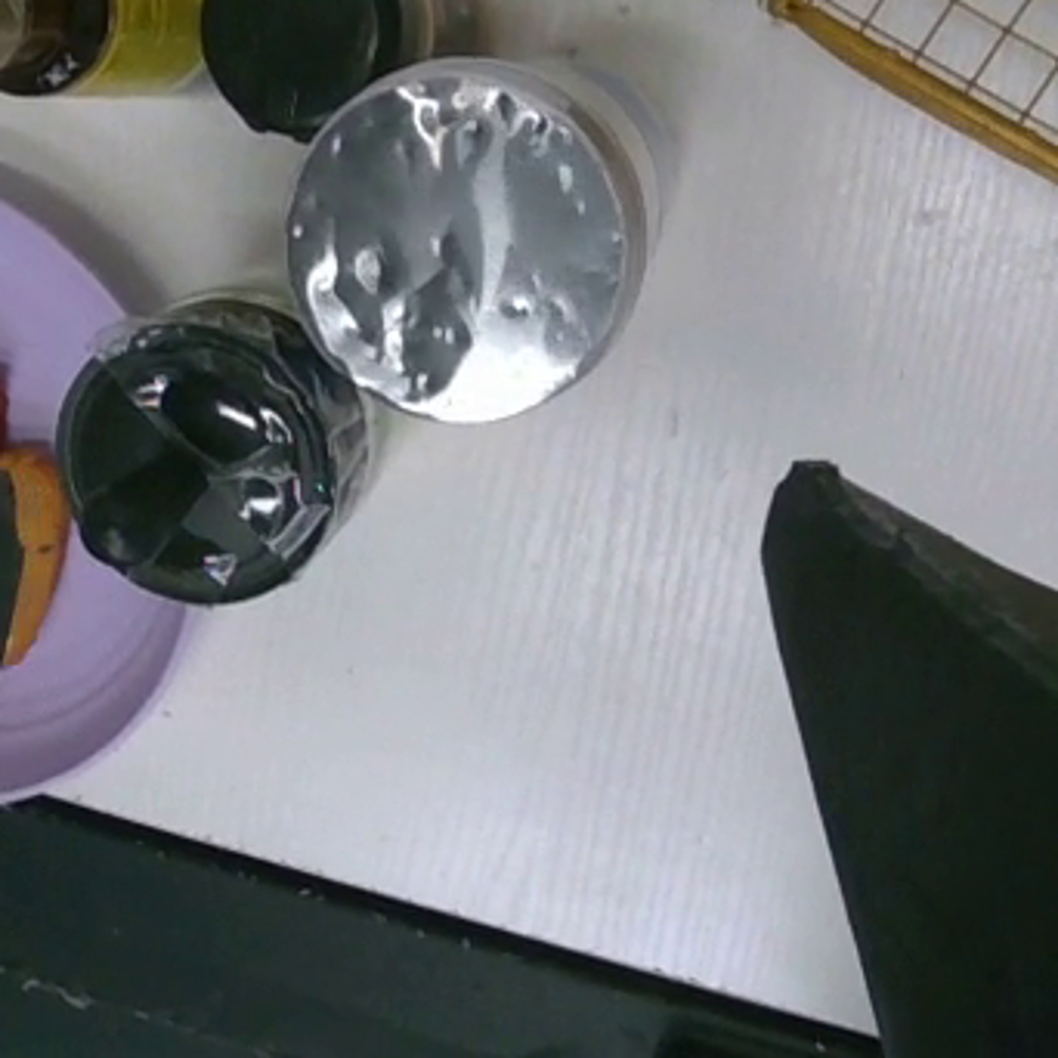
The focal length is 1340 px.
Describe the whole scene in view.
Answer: Several round containers, one with a shiny silver top and others with dark tops, stand on a white surface beside a light purple dish holding an orange and dark item. Part of a wire grid with a golden rim shows in the upper right corner. Dark gripper-like parts fill the lower right and the bottom edge.
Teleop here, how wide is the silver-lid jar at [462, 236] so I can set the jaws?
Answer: About 5.8 centimetres
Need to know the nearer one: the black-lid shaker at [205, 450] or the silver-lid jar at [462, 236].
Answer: The silver-lid jar
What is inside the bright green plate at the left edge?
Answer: The plate is light purple, not green; an orange and dark object and a bit of something red are on it.
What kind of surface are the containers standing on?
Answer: They are standing on a white surface with a faint streaky grain.
